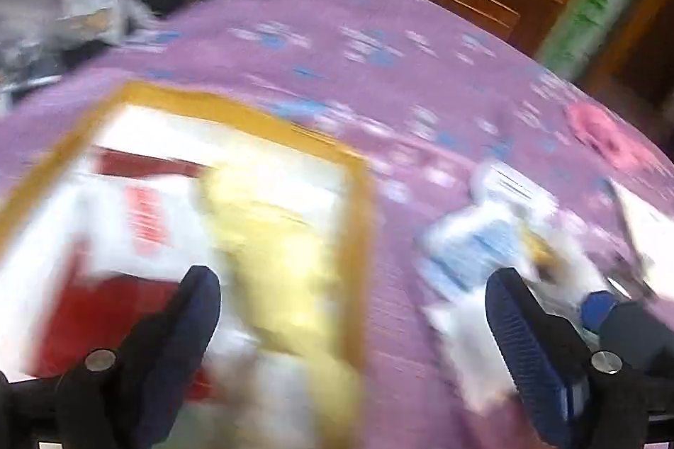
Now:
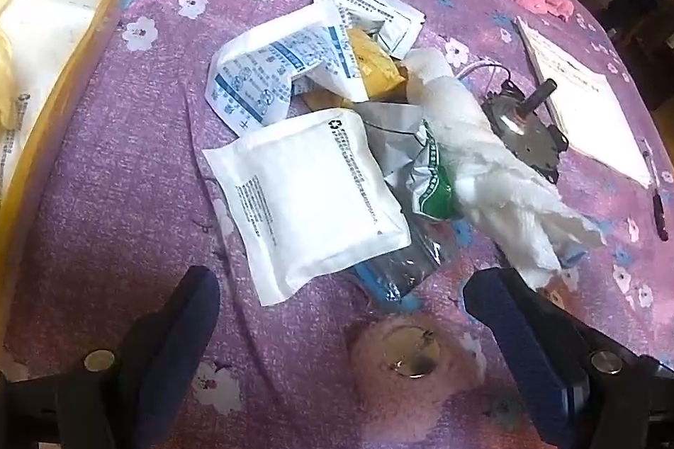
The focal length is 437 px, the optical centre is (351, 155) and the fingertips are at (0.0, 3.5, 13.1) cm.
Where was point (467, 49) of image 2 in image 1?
[579, 218]
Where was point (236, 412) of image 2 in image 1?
out of view
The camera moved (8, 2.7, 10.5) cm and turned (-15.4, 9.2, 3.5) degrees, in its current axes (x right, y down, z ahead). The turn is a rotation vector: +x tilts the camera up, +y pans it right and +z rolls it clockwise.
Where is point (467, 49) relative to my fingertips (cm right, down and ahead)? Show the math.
Same point in image 1: (579, 218)
Lens distortion: too large to triangulate
Depth by eye: about 35.0 cm
Right of the camera: about 9.7 cm
Down from the camera: about -8.9 cm
Offset = (right, down, depth) - fingertips = (9.7, -8.9, 35.0) - (0.0, 3.5, 13.1) = (9.7, -12.4, 21.9) cm
If I closed now, would that point be between the fingertips? no
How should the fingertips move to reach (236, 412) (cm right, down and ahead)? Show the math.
Same point in image 1: out of view, so can't triangulate
Depth by eye: about 13.9 cm
Right of the camera: about -4.3 cm
Down from the camera: about 9.6 cm
Offset = (right, down, depth) - fingertips = (-4.3, 9.6, 13.9) - (0.0, 3.5, 13.1) = (-4.3, 6.1, 0.8) cm
If I closed now, would that point be between the fingertips? no
